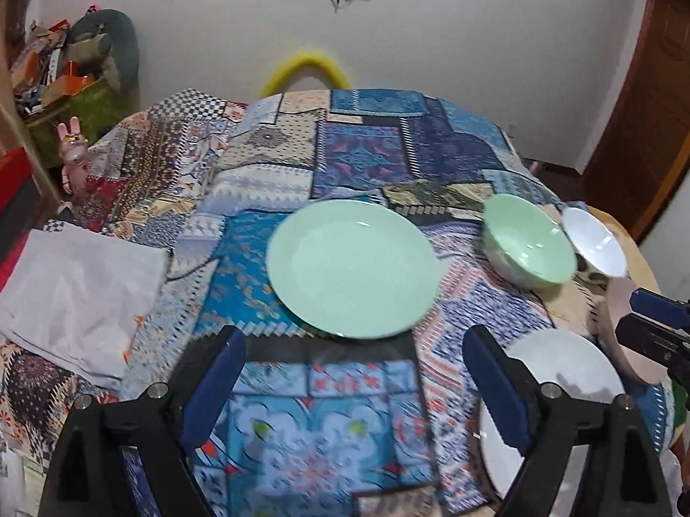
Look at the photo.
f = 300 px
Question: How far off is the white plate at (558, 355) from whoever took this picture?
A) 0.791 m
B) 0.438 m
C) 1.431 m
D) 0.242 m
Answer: D

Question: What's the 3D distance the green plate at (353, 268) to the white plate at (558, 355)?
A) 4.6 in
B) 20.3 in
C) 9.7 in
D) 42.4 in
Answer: C

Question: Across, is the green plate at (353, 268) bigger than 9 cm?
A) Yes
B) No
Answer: A

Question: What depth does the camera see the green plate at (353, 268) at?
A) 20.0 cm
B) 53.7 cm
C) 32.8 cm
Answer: C

